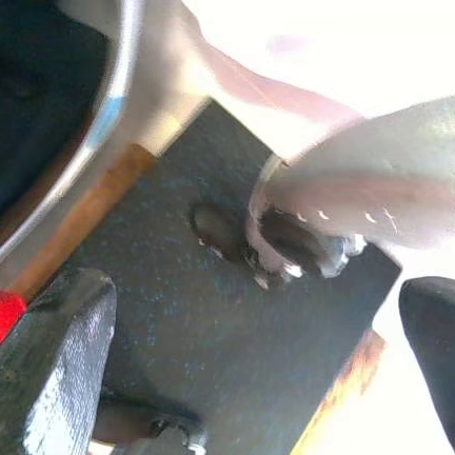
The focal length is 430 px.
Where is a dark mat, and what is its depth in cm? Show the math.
Position in the image: (194, 316)
Endpoints: (117, 206), (327, 387)
Apparent size = sqrt((327 - 117)**2 + (387 - 206)**2) = 277 px
Physical size ~ 48.0 cm
Distance from the camera = focal length * physical size / apparent size = 430 * 48.0 / 277 = 74.5 cm
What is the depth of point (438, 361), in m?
0.088
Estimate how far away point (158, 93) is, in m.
0.896
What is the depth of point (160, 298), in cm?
69.5
